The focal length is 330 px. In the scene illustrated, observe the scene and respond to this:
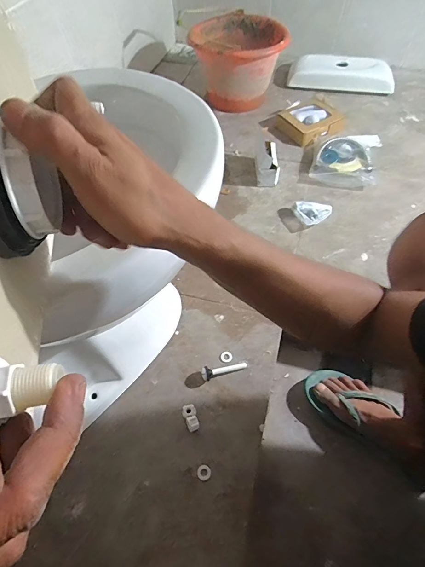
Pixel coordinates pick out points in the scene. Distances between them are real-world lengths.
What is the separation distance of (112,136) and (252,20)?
1.094 meters

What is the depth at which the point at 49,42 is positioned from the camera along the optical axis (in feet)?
2.752

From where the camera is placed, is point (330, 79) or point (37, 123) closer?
point (37, 123)

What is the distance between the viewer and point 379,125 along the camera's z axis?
1020 millimetres

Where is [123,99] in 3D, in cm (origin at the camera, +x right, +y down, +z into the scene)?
(-12.3, -25.5, 46.1)

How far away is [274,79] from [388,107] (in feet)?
1.247

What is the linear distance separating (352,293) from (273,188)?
0.613m

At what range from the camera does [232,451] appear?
54.2 cm

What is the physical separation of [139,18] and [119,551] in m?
1.388

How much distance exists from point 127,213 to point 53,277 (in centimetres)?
11.7

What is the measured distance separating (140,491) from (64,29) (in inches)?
42.11

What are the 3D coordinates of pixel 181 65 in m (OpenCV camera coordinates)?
(-0.122, -0.872, 1.332)

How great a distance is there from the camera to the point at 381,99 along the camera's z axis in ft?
3.547

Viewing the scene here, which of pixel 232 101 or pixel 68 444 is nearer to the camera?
pixel 68 444

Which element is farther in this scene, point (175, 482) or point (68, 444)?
point (175, 482)

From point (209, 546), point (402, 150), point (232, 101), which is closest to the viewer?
point (209, 546)

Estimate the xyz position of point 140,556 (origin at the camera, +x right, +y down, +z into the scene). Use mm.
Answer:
(-101, 386, 471)

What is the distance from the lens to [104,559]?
0.467 m

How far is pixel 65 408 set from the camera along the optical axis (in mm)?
158

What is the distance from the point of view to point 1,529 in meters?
0.126

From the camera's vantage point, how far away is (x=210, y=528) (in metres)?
0.485

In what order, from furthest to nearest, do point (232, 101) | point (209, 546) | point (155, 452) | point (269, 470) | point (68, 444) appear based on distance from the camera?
point (232, 101) > point (269, 470) > point (155, 452) > point (209, 546) > point (68, 444)

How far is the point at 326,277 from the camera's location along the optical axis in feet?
0.983
